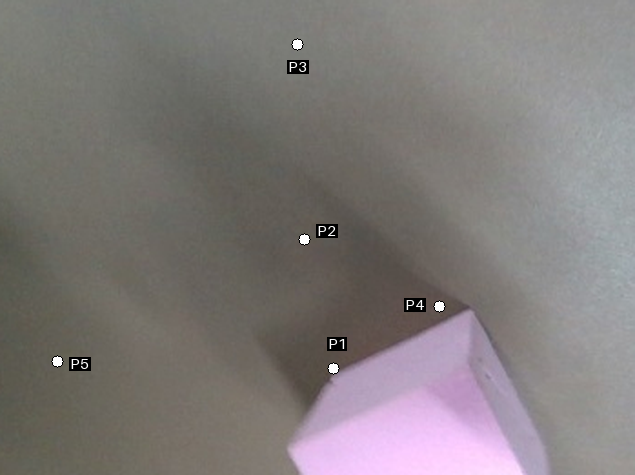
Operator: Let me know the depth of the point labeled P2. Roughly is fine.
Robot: ~0.26 meters.
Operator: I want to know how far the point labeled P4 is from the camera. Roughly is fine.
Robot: ~0.25 meters.
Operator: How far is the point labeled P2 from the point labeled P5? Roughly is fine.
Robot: ~0.11 meters.
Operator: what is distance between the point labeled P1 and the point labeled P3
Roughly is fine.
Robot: ~0.12 meters.
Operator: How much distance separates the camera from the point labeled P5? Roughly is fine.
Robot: ~0.29 meters.
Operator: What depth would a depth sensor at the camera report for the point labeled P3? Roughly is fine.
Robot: ~0.25 meters.
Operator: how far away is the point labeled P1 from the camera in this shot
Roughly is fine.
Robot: ~0.26 meters.
